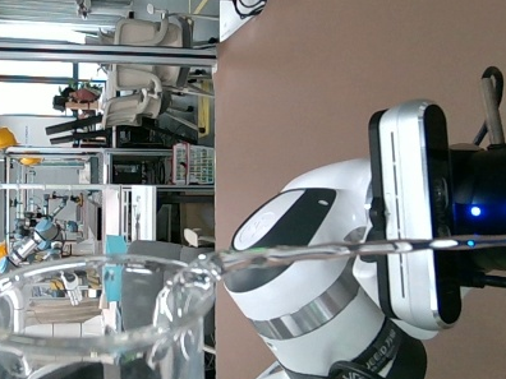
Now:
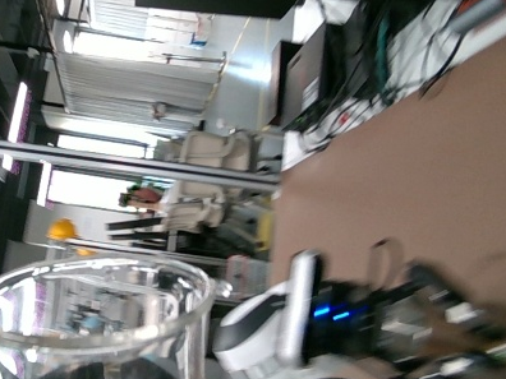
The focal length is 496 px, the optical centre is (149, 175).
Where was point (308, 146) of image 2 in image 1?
[244, 10]
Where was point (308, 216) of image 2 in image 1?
[249, 83]
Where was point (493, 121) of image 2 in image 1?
out of view
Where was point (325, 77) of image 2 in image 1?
out of view
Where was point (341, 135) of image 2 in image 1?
out of view
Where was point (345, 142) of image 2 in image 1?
out of view
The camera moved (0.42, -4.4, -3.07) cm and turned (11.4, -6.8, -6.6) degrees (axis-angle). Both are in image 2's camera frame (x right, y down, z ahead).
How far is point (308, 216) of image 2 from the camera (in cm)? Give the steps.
In image 1: (249, 83)
Lens distortion: small
Without the rotation = (249, 83) rotated by (-11.4, 6.8, 6.6) degrees = (315, 197)
Parallax in y = 197 - 216 = -19 px
Pixels from centre = 197 - 175 = 22 px
Depth = (focal length · move down - pixels from centre · move ahead) / parallax = (496 · (-4.4) - 22 · (-3.07)) / (-19) = (-2182.4 - (-67.54)) / (-19) = -2114.86 / (-19) = 111.3 cm
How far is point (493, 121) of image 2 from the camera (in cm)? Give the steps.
In image 1: out of view, so can't triangulate
Estimated depth ≈ 56.9 cm
